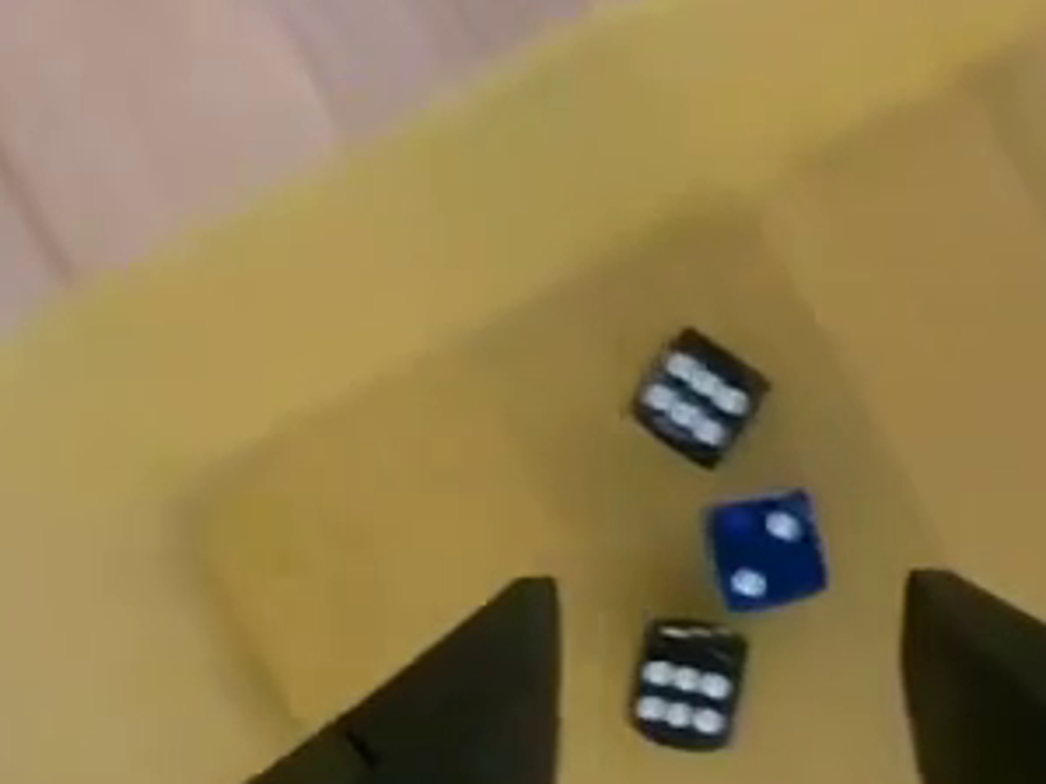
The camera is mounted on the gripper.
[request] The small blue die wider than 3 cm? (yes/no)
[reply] No
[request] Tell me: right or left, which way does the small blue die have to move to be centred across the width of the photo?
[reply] Left
